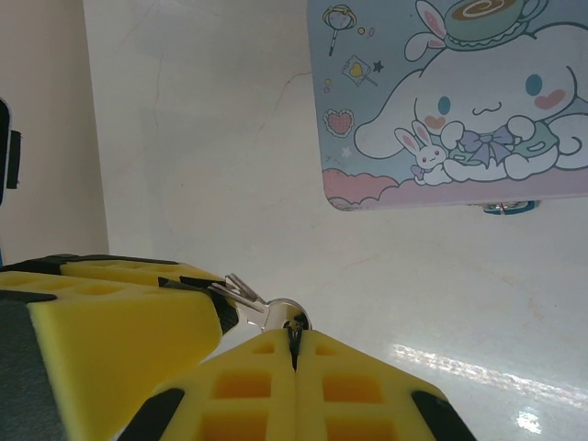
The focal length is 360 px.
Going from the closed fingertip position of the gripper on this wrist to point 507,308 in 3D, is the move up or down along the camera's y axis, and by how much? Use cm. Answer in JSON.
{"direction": "down", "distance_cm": 2.2}

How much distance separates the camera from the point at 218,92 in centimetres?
37.6

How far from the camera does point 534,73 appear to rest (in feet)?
0.47

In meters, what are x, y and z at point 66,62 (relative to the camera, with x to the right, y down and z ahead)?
(-0.386, -0.268, 0.612)

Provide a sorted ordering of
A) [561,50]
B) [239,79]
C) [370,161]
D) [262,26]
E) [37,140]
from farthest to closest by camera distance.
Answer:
[37,140] → [239,79] → [262,26] → [370,161] → [561,50]

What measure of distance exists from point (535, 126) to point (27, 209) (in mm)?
676

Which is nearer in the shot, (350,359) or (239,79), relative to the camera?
(350,359)

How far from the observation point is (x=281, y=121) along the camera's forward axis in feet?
1.07

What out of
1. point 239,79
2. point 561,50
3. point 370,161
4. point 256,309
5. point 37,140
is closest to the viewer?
point 256,309

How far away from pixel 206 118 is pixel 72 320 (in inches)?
13.65

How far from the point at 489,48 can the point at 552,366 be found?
0.19 metres

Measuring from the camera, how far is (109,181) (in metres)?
0.56

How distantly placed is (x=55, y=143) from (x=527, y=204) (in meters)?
0.67

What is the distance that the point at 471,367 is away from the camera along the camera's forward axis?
0.794 feet

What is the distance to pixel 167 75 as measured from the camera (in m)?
0.43

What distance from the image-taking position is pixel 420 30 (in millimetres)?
167

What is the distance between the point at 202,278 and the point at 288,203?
0.721 ft

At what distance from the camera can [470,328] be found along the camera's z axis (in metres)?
0.24

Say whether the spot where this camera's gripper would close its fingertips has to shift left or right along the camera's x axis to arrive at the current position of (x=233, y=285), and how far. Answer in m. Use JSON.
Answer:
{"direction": "left", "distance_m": 0.020}

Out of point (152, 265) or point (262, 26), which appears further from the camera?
point (262, 26)

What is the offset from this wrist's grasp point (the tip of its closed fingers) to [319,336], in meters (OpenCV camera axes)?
(0.005, -0.006, -0.008)

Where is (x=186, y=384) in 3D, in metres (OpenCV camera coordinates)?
(-0.019, 0.030, 0.065)

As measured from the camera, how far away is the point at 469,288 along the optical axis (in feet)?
0.78

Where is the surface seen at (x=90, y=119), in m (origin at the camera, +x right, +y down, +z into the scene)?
(-0.360, -0.178, 0.640)

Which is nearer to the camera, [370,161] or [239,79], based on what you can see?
[370,161]

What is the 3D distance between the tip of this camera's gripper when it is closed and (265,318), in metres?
0.02

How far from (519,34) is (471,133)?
1.62 inches
